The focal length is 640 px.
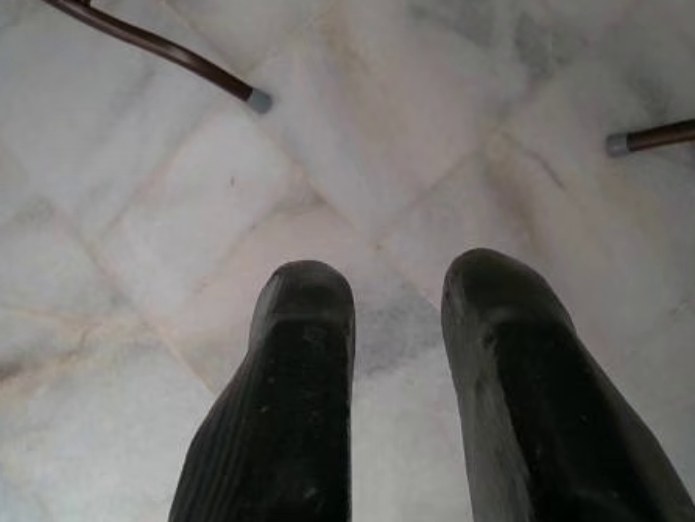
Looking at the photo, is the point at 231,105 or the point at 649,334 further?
the point at 231,105

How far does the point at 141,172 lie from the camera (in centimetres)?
80.6

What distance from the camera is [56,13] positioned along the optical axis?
88.1 centimetres

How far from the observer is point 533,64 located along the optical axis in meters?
0.780

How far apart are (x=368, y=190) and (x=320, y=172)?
65mm

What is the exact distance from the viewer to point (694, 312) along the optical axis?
669mm

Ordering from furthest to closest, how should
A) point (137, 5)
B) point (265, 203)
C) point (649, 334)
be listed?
point (137, 5) > point (265, 203) > point (649, 334)

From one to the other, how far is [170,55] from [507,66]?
0.407 meters

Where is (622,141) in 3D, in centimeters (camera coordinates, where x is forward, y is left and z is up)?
(71.4, -31.4, 13.7)

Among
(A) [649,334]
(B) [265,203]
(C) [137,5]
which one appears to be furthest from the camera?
(C) [137,5]

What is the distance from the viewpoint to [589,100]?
0.762m

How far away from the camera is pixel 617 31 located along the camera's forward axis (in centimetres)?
79.9

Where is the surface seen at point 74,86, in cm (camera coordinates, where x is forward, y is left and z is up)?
(85.3, 37.1, 23.6)

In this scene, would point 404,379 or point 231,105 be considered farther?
point 231,105

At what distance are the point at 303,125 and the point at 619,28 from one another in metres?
0.426

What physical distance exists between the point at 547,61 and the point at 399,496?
547mm

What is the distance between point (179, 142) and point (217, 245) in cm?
15.0

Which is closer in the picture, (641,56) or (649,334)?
(649,334)

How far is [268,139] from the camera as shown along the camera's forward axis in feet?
2.584

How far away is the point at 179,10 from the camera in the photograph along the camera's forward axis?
33.62 inches

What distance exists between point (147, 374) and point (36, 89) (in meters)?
0.430

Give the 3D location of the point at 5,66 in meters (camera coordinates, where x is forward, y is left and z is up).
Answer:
(0.876, 0.477, 0.271)

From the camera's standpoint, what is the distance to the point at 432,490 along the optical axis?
66.4cm
